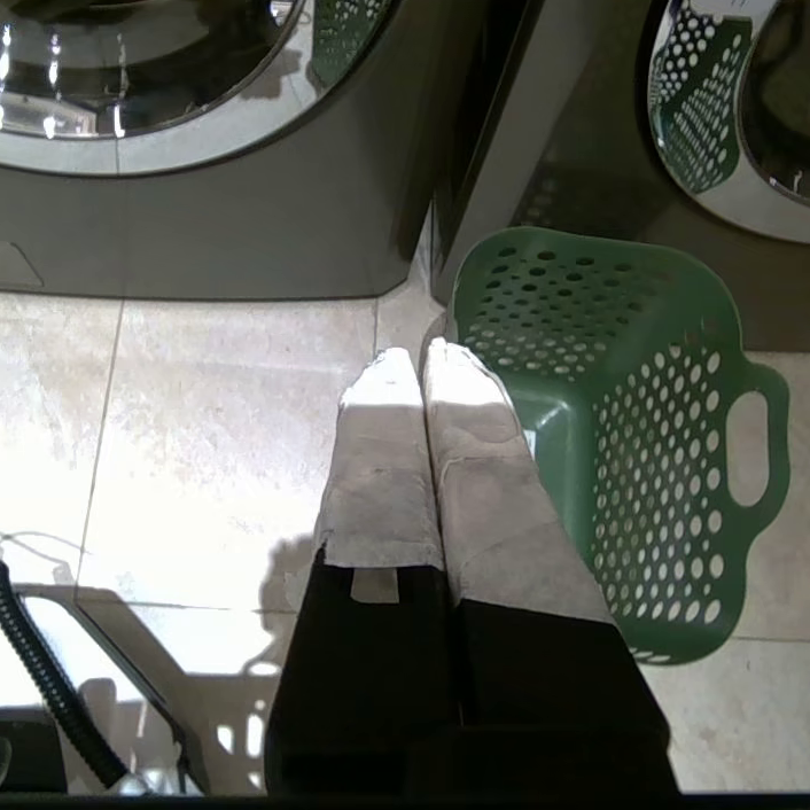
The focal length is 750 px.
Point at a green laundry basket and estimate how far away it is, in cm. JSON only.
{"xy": [598, 318], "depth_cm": 81.6}
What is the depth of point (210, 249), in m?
0.85
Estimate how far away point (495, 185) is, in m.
0.74
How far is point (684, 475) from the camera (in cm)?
73.6
